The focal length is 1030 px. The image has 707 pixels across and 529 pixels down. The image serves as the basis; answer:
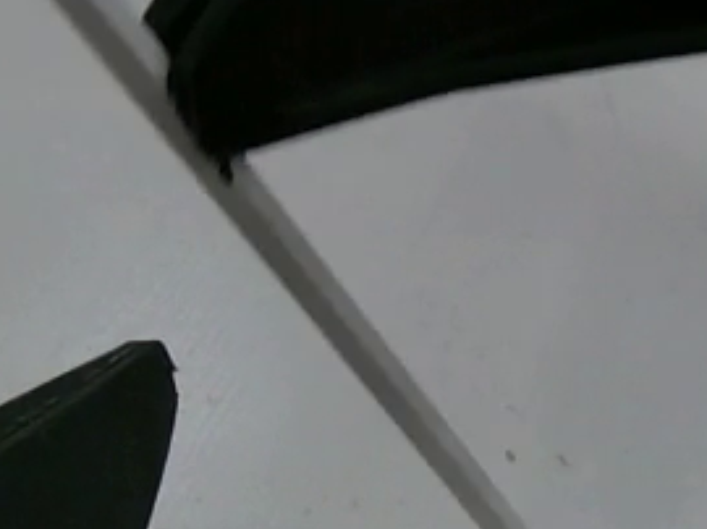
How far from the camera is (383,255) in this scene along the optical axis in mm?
508

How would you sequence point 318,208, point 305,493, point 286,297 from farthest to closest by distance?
point 318,208 → point 286,297 → point 305,493

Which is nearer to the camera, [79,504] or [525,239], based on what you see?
[79,504]

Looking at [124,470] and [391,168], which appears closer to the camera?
[124,470]

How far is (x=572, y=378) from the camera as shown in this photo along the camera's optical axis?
501 millimetres

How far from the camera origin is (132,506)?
0.139 m

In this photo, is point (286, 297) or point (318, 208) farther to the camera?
point (318, 208)

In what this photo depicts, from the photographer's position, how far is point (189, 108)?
10.8 cm

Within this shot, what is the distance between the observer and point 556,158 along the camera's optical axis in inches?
22.81

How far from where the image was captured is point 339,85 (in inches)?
4.38

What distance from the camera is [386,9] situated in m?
0.110

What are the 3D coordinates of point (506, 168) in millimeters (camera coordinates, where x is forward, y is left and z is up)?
(564, -86, 53)

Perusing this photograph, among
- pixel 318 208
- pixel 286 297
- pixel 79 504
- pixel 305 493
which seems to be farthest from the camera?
pixel 318 208

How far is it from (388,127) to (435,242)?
7.5cm

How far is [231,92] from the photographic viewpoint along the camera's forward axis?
0.352ft

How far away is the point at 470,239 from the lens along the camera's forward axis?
530 millimetres

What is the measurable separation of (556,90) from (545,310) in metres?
0.161

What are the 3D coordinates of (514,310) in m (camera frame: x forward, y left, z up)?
(0.513, -0.082, -0.023)

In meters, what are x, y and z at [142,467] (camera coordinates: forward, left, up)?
(0.143, 0.028, -0.027)

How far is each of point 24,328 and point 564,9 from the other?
356 mm

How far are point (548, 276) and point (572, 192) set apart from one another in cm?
6.3

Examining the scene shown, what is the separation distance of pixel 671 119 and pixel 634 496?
0.263m
